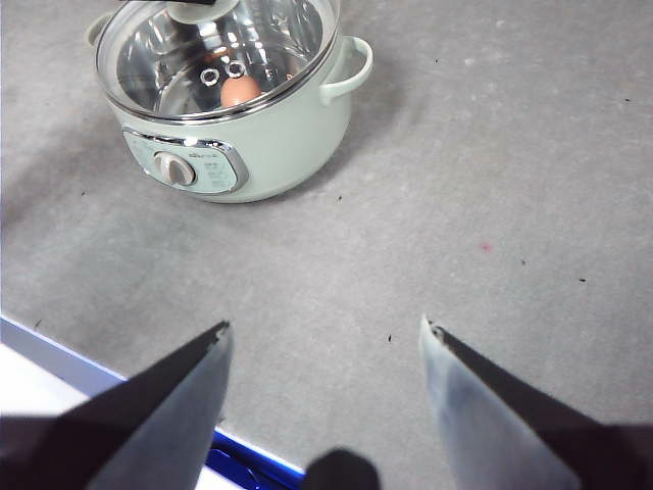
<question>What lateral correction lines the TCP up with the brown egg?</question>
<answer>10.1 centimeters to the left.</answer>
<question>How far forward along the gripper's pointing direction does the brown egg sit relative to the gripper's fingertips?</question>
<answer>41.1 centimeters.</answer>
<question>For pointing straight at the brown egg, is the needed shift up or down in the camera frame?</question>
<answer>Up.</answer>
